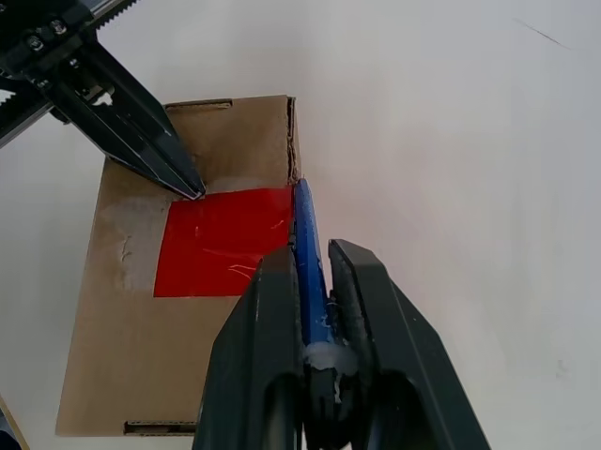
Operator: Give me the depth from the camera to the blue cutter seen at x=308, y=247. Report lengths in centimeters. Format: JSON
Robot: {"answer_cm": 9.1}
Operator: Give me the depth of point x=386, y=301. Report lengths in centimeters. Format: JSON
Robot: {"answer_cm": 6.8}
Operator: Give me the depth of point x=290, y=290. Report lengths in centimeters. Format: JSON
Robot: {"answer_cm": 7.0}
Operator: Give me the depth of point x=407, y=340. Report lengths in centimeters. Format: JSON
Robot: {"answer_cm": 6.2}
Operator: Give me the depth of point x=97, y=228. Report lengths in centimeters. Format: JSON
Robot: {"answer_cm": 14.8}
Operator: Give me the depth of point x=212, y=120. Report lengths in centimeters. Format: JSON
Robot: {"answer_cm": 16.5}
